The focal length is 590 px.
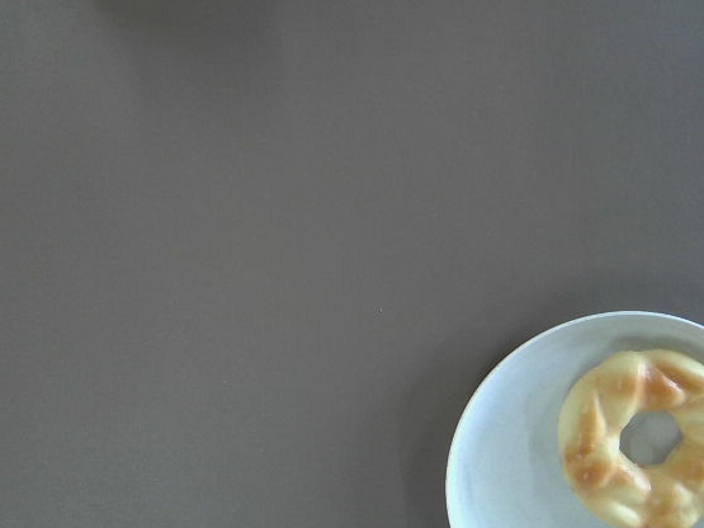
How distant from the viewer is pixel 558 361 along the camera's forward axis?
0.347 metres

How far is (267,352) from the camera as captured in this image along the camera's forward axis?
0.358m

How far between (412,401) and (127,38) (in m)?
0.275

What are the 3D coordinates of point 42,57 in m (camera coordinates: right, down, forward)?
(-0.185, -0.123, 0.347)

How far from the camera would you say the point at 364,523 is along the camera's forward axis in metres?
0.366

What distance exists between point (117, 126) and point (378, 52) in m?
0.161

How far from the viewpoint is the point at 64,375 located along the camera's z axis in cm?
36.3

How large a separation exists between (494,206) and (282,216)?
0.125 m

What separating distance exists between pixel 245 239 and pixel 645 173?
0.778 ft

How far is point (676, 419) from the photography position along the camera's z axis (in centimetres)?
34.5

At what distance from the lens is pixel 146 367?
1.185ft

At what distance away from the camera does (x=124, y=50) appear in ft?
1.133

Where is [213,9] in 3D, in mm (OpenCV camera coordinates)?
(-81, -149, 342)

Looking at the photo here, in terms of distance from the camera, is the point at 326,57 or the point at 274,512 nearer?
the point at 326,57

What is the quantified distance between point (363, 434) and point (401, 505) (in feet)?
0.164

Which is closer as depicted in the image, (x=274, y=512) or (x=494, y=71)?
(x=494, y=71)

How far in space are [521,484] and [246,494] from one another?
0.168 metres

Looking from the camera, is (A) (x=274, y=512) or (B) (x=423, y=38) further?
(A) (x=274, y=512)

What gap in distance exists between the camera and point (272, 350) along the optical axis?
1.176 feet

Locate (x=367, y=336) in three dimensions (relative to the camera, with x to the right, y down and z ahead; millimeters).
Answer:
(9, 44, 356)

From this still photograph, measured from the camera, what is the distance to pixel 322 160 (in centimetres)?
34.8
